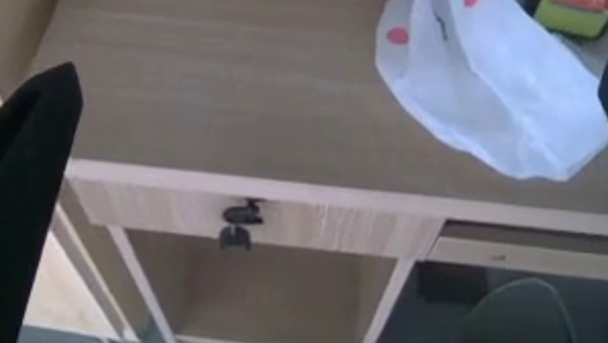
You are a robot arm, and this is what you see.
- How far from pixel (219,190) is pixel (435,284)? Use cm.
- 77 centimeters
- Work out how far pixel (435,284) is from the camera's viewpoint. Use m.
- 1.16 meters
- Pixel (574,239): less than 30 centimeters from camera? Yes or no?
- No
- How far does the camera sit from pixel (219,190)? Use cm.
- 47 centimeters
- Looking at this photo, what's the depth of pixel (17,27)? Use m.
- 0.50 meters
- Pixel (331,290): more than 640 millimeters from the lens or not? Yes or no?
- Yes
